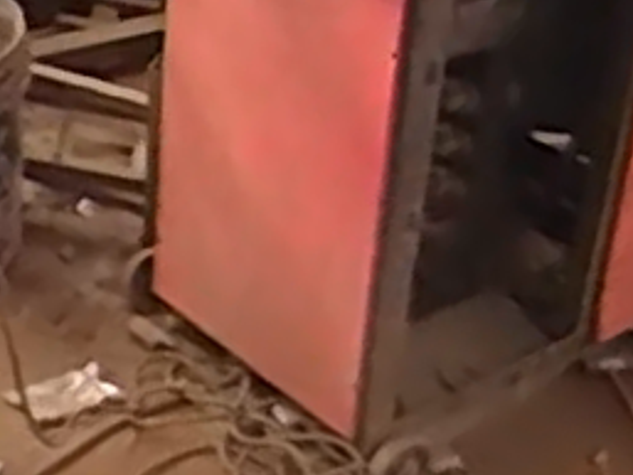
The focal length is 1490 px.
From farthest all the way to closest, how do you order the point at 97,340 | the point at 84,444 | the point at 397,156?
the point at 97,340 → the point at 84,444 → the point at 397,156

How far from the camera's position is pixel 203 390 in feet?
6.179

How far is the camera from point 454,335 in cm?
189.2

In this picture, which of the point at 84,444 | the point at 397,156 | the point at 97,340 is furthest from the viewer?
the point at 97,340

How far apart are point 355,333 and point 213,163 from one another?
0.294 meters

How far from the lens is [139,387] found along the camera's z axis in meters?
1.912

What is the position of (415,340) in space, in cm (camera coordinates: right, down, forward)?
(12.3, 12.9, 189.3)

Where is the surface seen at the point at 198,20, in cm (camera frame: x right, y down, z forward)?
(-14.2, -26.0, 178.0)

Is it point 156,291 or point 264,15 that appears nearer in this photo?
point 264,15

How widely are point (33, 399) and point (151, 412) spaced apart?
14.7cm

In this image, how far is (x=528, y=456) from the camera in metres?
1.860

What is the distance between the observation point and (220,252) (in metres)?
1.903

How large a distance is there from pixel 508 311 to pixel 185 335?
1.405 feet

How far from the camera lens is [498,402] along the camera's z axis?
1.881 metres

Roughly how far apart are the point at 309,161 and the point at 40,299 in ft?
1.618

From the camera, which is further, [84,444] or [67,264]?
[67,264]

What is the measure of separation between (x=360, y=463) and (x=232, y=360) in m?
0.233

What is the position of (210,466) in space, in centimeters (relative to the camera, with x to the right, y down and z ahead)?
(-12.7, 27.3, 179.9)

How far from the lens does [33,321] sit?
201.0 cm

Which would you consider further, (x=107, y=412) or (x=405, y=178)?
(x=107, y=412)

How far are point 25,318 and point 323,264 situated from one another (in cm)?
47.3

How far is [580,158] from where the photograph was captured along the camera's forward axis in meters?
2.095

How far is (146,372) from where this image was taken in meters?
1.925
